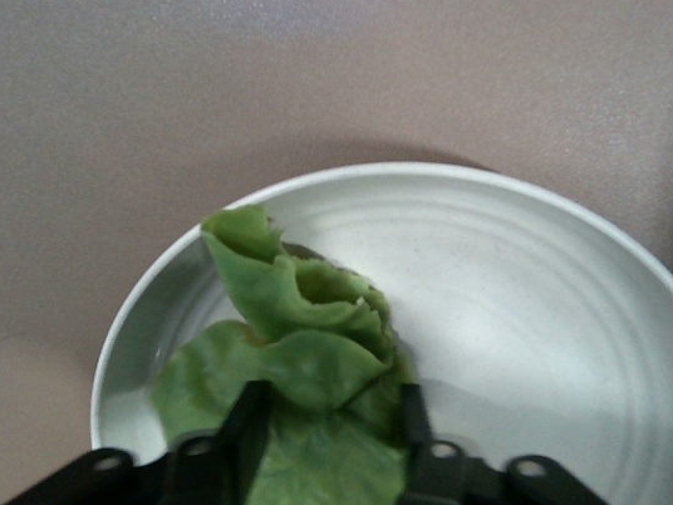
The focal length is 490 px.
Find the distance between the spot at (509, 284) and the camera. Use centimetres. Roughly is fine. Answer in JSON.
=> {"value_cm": 14}
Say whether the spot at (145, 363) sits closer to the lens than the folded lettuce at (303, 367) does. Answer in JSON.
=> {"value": false}
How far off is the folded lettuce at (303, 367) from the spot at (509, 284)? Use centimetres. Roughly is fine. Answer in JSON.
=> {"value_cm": 7}
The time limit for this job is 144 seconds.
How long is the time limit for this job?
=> 144 seconds
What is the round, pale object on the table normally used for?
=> It is a plate, normally used for serving or holding food.
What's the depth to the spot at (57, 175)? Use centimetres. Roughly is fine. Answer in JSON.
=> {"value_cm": 16}
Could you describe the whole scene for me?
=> A piece of wrinkled green lettuce sits toward the left side of a round, pale plate. The plate rests on a plain brownish surface, and two black gripper fingers reach in from the bottom edge of the photo around the lettuce.
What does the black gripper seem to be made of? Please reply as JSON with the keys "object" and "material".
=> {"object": "black gripper", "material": "probably plastic, with metal-looking fasteners"}
